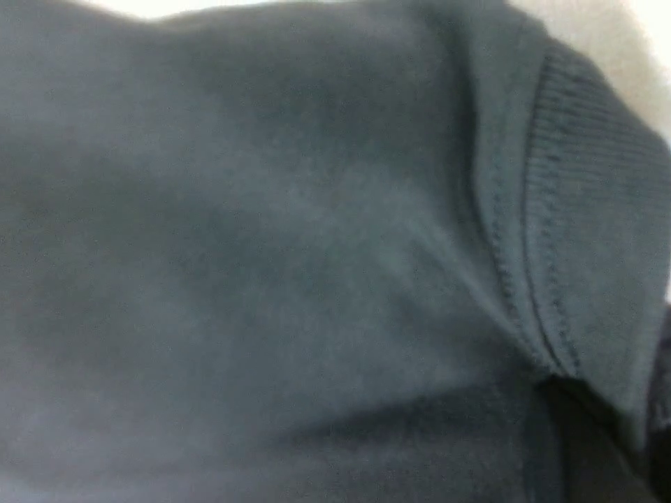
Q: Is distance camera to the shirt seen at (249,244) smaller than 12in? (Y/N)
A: Y
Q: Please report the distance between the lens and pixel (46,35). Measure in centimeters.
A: 11.9cm
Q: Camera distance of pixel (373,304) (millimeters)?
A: 127mm
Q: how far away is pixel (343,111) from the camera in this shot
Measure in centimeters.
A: 11.9cm
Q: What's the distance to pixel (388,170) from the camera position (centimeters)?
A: 11.9cm
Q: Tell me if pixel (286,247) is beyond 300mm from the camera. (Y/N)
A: N
